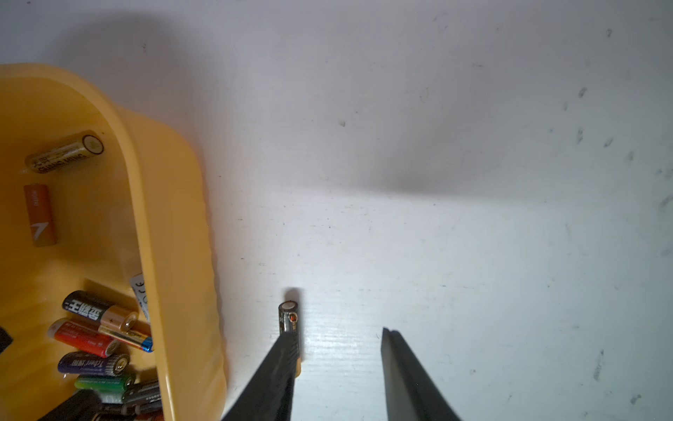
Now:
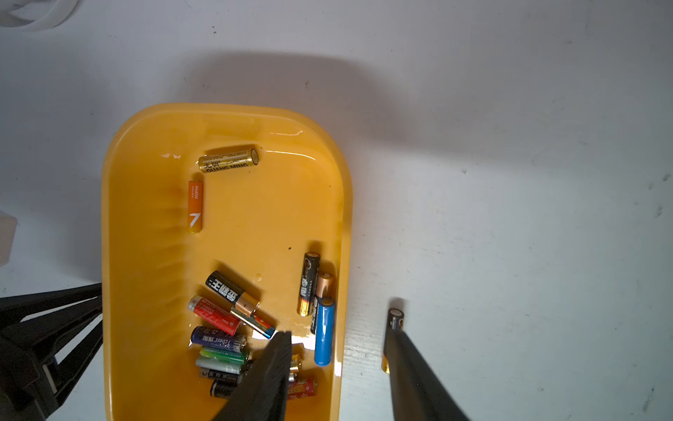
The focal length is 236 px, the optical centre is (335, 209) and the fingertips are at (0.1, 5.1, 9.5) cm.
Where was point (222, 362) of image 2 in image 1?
[102, 392]
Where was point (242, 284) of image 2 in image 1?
[112, 296]
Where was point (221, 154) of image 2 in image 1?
[52, 148]
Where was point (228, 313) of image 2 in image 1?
[97, 332]
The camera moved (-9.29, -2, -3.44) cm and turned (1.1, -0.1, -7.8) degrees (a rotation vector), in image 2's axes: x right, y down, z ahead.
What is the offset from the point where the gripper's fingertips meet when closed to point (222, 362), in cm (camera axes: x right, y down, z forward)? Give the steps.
Same point in image 1: (102, 392)
Lens distortion: small
Corrected for the turn = (102, 392) rotated by (-1.1, 0.1, 7.8) degrees = (76, 365)
Parallax in x = 76 − 222 = -146 px
Pixels from centre = 76 − 335 = -259 px
Depth = (focal length × move right − pixels from centre × move ahead) / parallax = (236 × (-9.29) − (-259) × (-3.44)) / (-146) = (-2192.44 − 890.96) / (-146) = -3083.4 / (-146) = 21.1 cm
Right of the camera ≈ -10.1 cm
Down from the camera ≈ 12.7 cm
Offset = (right, down, depth) − fingertips = (-10.1, 12.7, 21.1) − (0.1, 5.1, 9.5) = (-10.2, 7.6, 11.6) cm
Is that point where the fingertips would close? no
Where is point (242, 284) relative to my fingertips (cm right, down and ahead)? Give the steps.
Same point in image 1: (112, 296)
Lens distortion: small
Corrected for the turn = (112, 296) rotated by (-1.1, 0.1, 7.8) degrees = (101, 270)
Parallax in x = 101 − 242 = -141 px
Pixels from centre = 101 − 335 = -234 px
Depth = (focal length × move right − pixels from centre × move ahead) / parallax = (236 × (-9.29) − (-234) × (-3.44)) / (-141) = (-2192.44 − 804.96) / (-141) = -2997.4 / (-141) = 21.3 cm
Right of the camera ≈ -8.4 cm
Down from the camera ≈ 6.3 cm
Offset = (right, down, depth) − fingertips = (-8.4, 6.3, 21.3) − (0.1, 5.1, 9.5) = (-8.5, 1.2, 11.8) cm
Is that point where the fingertips would close? no
